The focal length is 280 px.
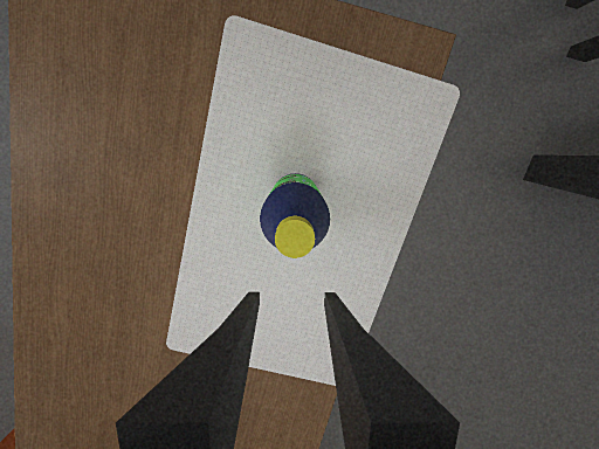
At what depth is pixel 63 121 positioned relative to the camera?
0.378m

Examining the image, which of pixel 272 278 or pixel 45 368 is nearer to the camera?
pixel 272 278

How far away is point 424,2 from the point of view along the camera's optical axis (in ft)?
3.819

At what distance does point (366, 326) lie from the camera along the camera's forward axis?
0.460 metres

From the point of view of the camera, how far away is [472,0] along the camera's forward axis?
1164 mm

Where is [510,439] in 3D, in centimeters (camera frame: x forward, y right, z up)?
(176.0, 132.3, -134.5)

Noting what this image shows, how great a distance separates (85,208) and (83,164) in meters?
0.064

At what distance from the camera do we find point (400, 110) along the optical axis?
37.7 centimetres

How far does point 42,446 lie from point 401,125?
2.722 feet

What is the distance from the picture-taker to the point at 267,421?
51.0 centimetres

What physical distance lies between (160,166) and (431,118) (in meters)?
0.378

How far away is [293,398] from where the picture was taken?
1.633 ft

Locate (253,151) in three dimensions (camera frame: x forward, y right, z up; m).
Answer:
(0.388, -0.064, 0.101)

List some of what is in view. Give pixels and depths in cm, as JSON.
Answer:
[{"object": "bottle", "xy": [295, 204], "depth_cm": 23.8}]

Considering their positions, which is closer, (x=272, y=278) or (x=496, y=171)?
(x=272, y=278)

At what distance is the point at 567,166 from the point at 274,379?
1.404m

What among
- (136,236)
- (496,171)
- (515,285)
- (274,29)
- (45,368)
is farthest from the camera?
(515,285)

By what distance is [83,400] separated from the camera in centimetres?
49.3
